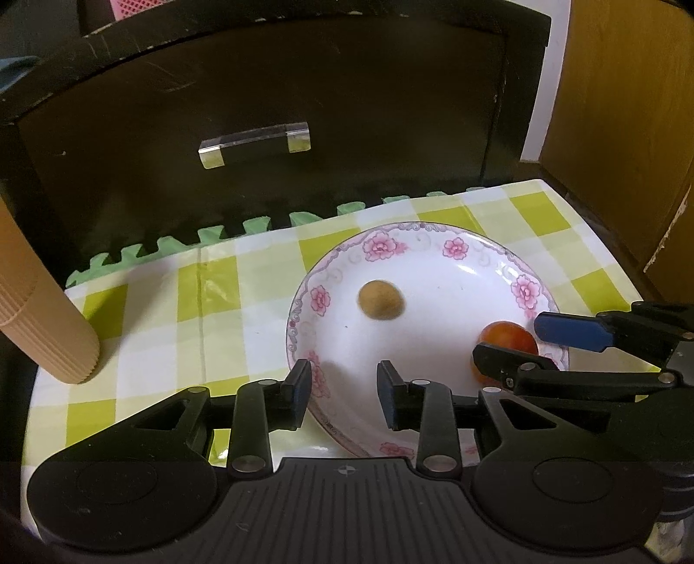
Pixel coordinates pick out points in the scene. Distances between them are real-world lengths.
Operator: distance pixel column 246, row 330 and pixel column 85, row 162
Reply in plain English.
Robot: I get 21.9 cm.
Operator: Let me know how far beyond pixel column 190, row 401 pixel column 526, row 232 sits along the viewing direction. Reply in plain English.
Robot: 19.7 cm more distance.
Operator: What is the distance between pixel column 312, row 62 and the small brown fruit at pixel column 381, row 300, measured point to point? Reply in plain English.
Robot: Best guess: 19.1 cm.
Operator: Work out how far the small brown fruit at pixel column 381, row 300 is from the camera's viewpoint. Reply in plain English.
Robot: Its depth is about 23.2 cm.
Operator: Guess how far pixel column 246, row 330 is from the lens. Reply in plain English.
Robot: Estimated at 23.0 cm.
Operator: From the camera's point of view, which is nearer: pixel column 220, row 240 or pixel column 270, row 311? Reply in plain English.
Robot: Pixel column 270, row 311 is in front.
